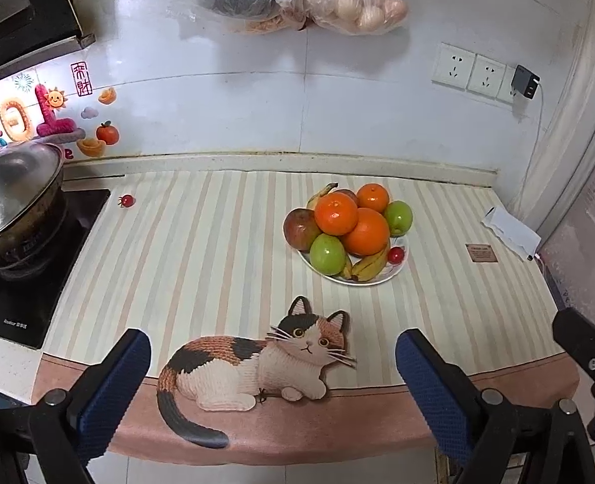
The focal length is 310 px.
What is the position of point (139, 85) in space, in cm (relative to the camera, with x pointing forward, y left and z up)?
(51.3, 31.5, 32.2)

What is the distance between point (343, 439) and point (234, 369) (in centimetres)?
17.8

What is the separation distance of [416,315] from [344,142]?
15.77 inches

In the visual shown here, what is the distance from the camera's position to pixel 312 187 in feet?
2.190

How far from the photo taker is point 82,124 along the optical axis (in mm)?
556

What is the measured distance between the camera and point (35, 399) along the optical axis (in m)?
0.299

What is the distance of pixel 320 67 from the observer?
52.6 cm

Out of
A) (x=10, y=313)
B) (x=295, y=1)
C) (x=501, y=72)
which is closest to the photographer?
(x=295, y=1)

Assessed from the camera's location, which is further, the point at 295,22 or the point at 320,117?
the point at 320,117

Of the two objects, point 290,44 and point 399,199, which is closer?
point 290,44

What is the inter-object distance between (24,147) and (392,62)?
2.541 ft

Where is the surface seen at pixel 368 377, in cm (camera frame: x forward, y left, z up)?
(40.1, -10.4, -19.0)

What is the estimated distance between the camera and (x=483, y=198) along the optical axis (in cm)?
70.6

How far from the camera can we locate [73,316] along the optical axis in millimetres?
410

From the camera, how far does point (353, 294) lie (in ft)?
1.621

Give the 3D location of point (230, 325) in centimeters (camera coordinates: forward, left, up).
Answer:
(43.9, 9.9, -12.5)

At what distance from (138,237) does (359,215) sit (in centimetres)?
40.6

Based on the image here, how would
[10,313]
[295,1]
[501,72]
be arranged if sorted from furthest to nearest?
[501,72], [10,313], [295,1]

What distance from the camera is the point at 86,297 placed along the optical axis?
1.435 feet

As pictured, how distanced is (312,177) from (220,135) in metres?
0.226

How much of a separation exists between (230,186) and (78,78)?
431 millimetres

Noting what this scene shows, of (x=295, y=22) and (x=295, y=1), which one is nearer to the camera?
(x=295, y=1)

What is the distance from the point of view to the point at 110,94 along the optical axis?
516 millimetres
